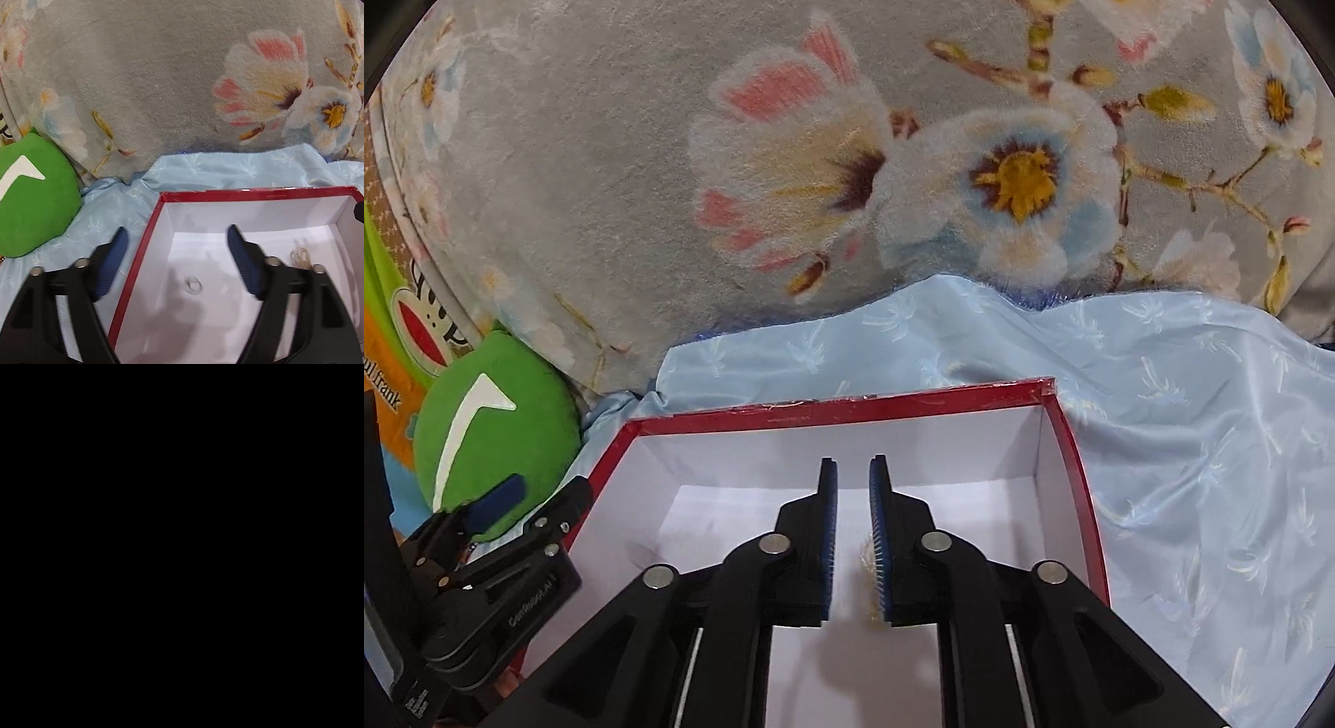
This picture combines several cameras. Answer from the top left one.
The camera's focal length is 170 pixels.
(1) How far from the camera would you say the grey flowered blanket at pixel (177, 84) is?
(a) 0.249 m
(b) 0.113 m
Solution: a
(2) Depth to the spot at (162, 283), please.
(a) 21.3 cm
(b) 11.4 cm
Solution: a
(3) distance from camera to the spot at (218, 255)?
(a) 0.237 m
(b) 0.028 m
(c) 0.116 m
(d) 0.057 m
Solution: a
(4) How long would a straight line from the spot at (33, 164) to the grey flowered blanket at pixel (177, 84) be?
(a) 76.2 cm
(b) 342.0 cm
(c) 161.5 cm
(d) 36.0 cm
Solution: d
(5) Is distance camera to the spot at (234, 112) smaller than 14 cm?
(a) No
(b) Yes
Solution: a
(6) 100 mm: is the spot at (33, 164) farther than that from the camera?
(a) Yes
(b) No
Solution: a
